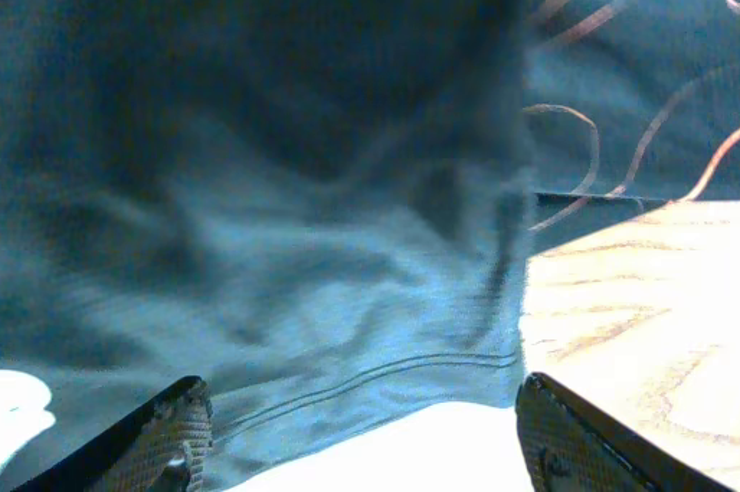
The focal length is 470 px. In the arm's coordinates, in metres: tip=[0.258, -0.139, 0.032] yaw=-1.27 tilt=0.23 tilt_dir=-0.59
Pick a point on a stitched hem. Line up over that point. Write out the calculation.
Stitched hem: pixel (376, 376)
Going straight down, the gripper lands at: (335, 305)
Offset right in the image ≈ 0.013 m
Offset up in the image ≈ -0.025 m
Image right, in the arm's axes = (cos(yaw), sin(yaw)) = (cos(-1.27), sin(-1.27)) = (0.296, -0.955)
Image up, in the arm's axes = (-sin(yaw), cos(yaw)) = (0.955, 0.296)
Move = offset right * image right + offset up * image up = 0.013 * (0.296, -0.955) + (-0.025) * (0.955, 0.296) = (-0.020, -0.020) m
New position = tip + move = (0.258, -0.139) + (-0.020, -0.020) = (0.238, -0.159) m
Length of the move = sqrt((-0.020)^2 + (-0.020)^2) = 0.028 m
Lined up before the move (within 0.02 m)? 0.028 >= 0.02, so no
